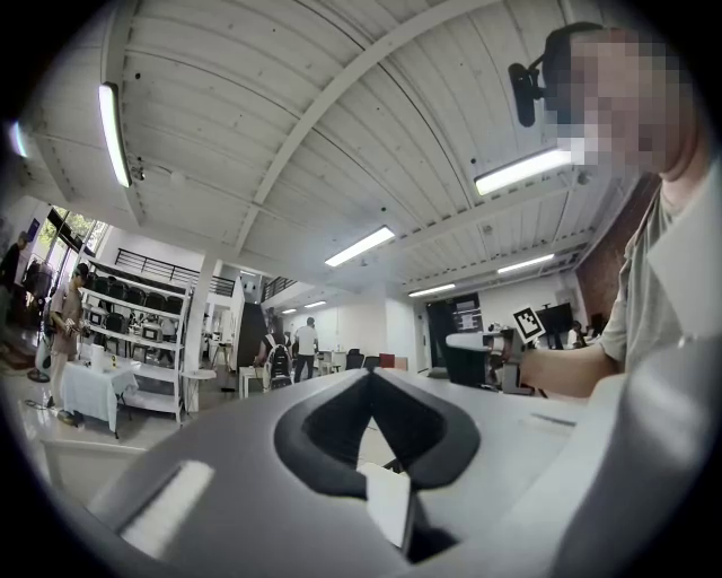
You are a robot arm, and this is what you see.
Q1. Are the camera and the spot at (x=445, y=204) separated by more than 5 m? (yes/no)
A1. No.

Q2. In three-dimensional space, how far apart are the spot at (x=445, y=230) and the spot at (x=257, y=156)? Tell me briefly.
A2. Approximately 2.43 m.

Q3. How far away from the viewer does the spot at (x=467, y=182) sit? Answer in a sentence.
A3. I'd say 1.58 m.

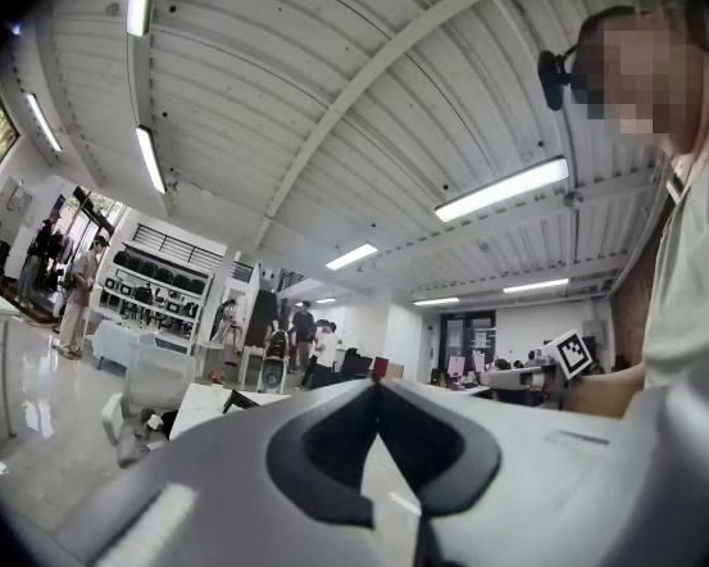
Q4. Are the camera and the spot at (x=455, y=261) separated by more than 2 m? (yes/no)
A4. Yes.

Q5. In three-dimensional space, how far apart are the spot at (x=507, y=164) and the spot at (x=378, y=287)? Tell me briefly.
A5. Approximately 4.05 m.

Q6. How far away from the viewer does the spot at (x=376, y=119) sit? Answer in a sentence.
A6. I'd say 1.33 m.

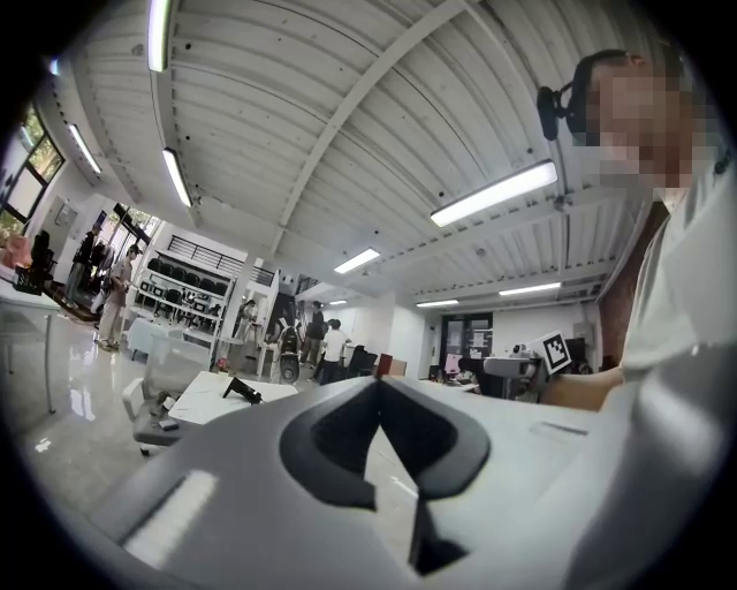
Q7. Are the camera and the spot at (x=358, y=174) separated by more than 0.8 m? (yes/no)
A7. Yes.

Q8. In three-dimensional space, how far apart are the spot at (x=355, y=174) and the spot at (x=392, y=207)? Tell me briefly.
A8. Approximately 0.65 m.

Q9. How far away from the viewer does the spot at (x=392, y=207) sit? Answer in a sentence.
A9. I'd say 2.12 m.

